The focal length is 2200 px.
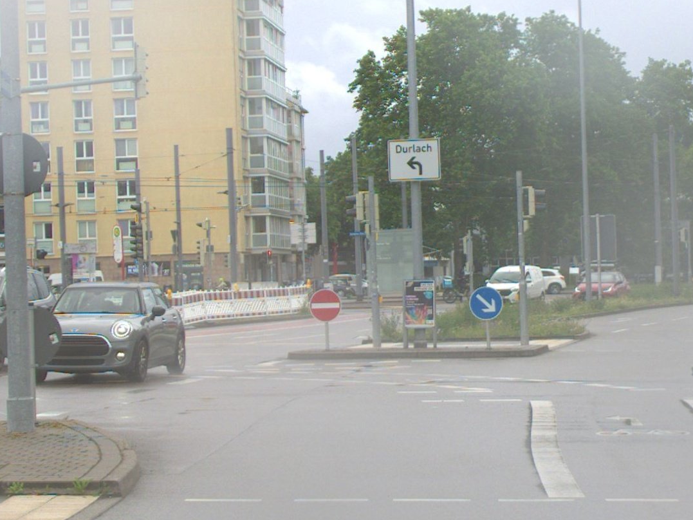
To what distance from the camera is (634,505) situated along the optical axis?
14.7 meters

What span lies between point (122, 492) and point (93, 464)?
158cm

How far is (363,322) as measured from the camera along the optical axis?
40.2 meters

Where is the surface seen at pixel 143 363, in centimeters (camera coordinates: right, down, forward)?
(-294, 149, 3194)

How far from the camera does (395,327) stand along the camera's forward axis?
4506cm

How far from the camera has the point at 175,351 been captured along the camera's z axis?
107 ft

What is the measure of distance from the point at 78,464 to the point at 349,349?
23270mm

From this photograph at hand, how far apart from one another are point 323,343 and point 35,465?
2348 centimetres

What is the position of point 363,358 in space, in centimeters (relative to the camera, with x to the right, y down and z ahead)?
(32, 177, 4011)

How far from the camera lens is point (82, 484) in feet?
49.7

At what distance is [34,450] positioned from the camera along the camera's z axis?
17.8 m

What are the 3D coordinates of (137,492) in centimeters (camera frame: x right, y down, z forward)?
(-143, 158, 1507)

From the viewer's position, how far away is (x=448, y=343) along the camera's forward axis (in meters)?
39.9

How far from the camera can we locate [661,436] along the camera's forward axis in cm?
2080

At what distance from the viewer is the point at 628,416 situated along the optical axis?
23393mm

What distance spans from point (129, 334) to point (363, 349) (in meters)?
8.28
